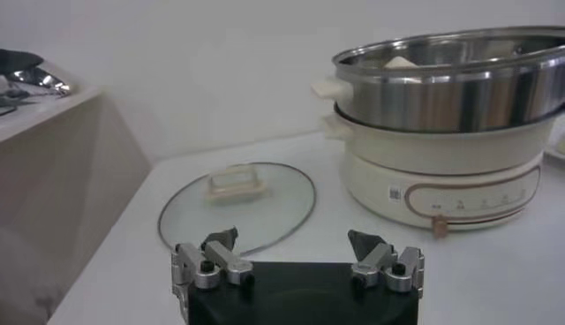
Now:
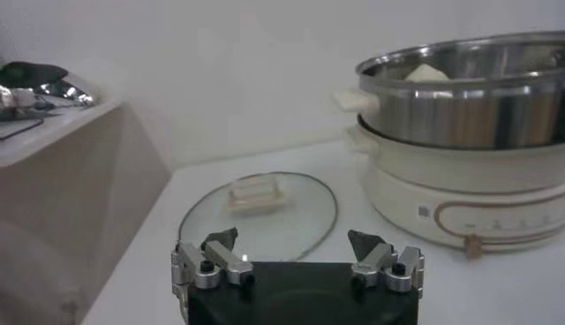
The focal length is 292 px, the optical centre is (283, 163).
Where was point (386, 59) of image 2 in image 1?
[362, 51]
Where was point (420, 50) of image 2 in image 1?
[394, 44]
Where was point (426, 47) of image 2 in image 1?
[400, 40]
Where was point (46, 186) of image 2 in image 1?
[19, 179]
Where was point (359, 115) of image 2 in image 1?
[336, 103]
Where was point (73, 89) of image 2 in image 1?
[49, 77]
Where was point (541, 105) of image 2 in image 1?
[498, 90]
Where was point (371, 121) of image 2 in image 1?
[346, 109]
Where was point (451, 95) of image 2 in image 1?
[420, 81]
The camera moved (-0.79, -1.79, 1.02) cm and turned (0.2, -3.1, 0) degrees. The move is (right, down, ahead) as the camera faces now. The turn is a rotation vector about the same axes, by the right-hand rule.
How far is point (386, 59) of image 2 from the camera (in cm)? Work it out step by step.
Match in image 1: (362, 51)
Lens distortion: small
Without the rotation = (362, 51) rotated by (-0.2, 3.1, 0) degrees = (379, 50)
Shift in y = 50 − 59 = -9 px, too small to triangulate
Estimated depth ≈ 47.5 cm
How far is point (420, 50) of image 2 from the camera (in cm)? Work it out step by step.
Match in image 1: (394, 44)
Lens distortion: small
Without the rotation = (394, 44) rotated by (-0.2, 3.1, 0) degrees = (412, 43)
Shift in x = 412 − 420 = -8 px, too small to triangulate
Estimated depth ≈ 48.2 cm
